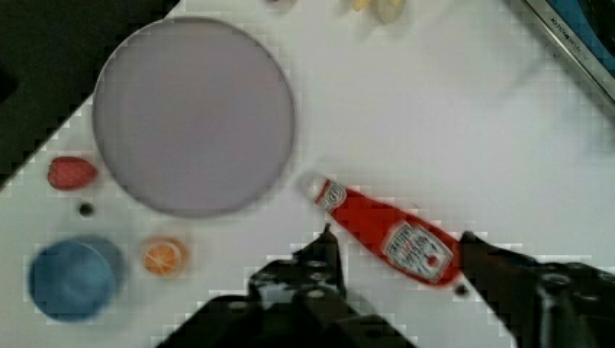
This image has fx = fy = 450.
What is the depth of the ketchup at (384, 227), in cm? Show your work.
Actual span: about 6.1 cm
Edges: (372, 253), (395, 208)
Apparent span = sqrt((395 - 372)^2 + (253 - 208)^2) = 51 px
Distance from the camera = focal length * actual span / apparent span = 450 * 6.1 / 51 = 53.8 cm
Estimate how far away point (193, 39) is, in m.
0.559
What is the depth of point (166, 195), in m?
0.553
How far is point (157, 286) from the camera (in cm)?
55.6
